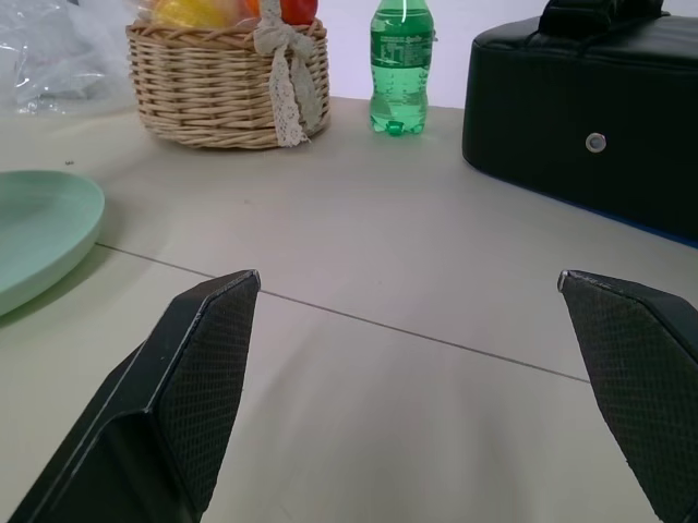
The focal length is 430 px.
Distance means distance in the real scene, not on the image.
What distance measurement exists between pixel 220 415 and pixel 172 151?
0.416 m

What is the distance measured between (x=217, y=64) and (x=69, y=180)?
156mm

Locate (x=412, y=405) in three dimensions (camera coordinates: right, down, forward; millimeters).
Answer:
(30, 63, 187)

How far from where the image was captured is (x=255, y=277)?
10.4 cm

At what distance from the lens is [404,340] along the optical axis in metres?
0.221

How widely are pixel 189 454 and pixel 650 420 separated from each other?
76mm

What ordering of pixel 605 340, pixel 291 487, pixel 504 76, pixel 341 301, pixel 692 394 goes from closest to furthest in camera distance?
pixel 692 394 → pixel 605 340 → pixel 291 487 → pixel 341 301 → pixel 504 76

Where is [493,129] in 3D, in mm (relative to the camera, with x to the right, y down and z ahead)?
(126, -110, 357)

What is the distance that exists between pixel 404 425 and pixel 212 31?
35.2cm

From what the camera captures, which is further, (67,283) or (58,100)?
(58,100)

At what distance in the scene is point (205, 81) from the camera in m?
0.377

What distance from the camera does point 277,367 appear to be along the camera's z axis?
0.673ft

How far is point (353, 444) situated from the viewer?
0.561 feet

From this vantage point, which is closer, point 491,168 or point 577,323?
point 577,323

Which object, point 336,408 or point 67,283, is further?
point 67,283

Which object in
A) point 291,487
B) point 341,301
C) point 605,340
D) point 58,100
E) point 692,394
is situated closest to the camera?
point 692,394

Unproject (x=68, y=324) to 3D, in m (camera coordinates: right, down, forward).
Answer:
(-0.147, 0.034, 0.228)

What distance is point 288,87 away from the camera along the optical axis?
0.390 metres

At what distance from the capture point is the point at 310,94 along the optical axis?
42.7 centimetres

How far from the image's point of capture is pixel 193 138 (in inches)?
15.99

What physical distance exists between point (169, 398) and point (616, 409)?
80 mm

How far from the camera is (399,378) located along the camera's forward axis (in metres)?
0.200

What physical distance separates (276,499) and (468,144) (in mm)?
328
